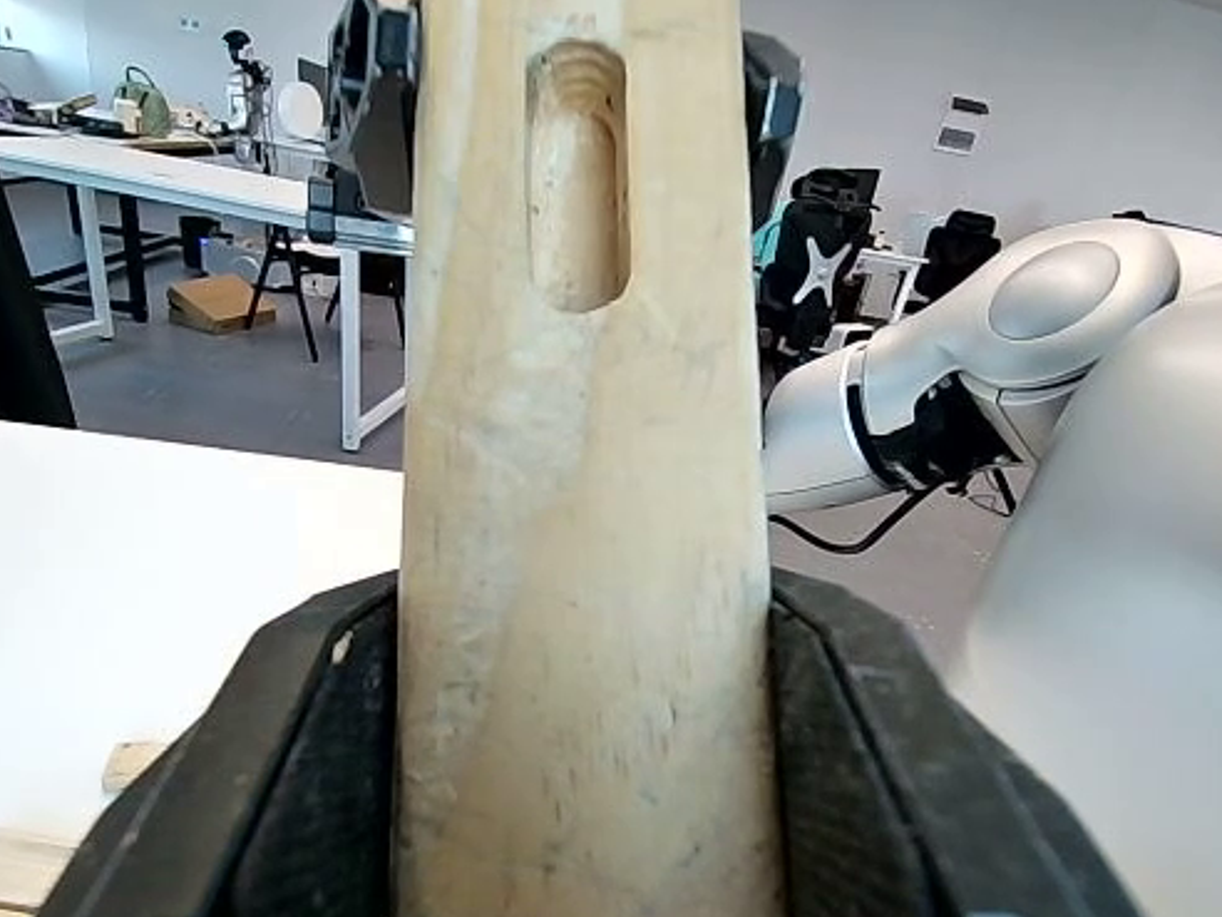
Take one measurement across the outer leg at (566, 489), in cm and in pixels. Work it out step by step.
Real size: about 3.9 cm
Opposite edges: (406, 489), (761, 489)
Size in pixels = 761 - 406 = 355 px
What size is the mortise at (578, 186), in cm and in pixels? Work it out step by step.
Real size: about 3.3 cm
Opposite edges: (578, 43), (578, 311)
Size in pixels = 311 - 43 = 268 px
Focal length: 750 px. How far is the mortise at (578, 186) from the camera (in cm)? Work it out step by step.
Depth = focal length * real size / size in pixels = 750 * 3.3 / 268 = 9.2 cm
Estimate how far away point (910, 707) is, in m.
0.062
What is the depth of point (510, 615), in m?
0.078
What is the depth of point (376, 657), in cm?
7.6
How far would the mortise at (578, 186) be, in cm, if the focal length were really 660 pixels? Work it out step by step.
Depth = focal length * real size / size in pixels = 660 * 3.3 / 268 = 8.1 cm
